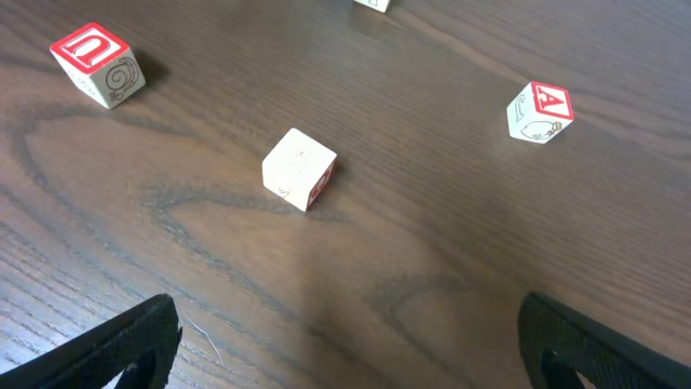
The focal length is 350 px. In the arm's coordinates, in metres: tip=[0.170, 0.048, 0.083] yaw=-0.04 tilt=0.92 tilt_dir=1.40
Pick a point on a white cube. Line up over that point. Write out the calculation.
White cube: at (92, 53)
Where the gripper would land: (311, 345)
Offset right in the picture ≈ -0.134 m
Offset up in the picture ≈ 0.145 m
Picture right, in the arm's axes = (cos(yaw), sin(yaw)) = (cos(-0.04), sin(-0.04)) = (0.999, -0.040)
Picture up, in the arm's axes = (-sin(yaw), cos(yaw)) = (0.040, 0.999)
Move = offset right × picture right + offset up × picture up = -0.134 × (0.999, -0.040) + 0.145 × (0.040, 0.999) = (-0.128, 0.150) m
Goal = tip + move = (0.170, 0.048) + (-0.128, 0.150) = (0.042, 0.198) m
Distance to move = √((-0.128)² + 0.150²) = 0.197 m
Lined up to begin with (within 0.02 m)? 0.197 ≥ 0.02, so no
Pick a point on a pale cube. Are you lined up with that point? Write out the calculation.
Pale cube: at (538, 111)
Where the gripper would land: (311, 345)
Offset right in the picture ≈ 0.145 m
Offset up in the picture ≈ 0.149 m
Picture right, in the arm's axes = (cos(yaw), sin(yaw)) = (cos(-0.04), sin(-0.04)) = (0.999, -0.040)
Picture up, in the arm's axes = (-sin(yaw), cos(yaw)) = (0.040, 0.999)
Move = offset right × picture right + offset up × picture up = 0.145 × (0.999, -0.040) + 0.149 × (0.040, 0.999) = (0.151, 0.143) m
Goal = tip + move = (0.170, 0.048) + (0.151, 0.143) = (0.321, 0.191) m
Distance to move = √(0.151² + 0.143²) = 0.208 m
Lined up (within 0.02 m)? 0.208 ≥ 0.02, so no
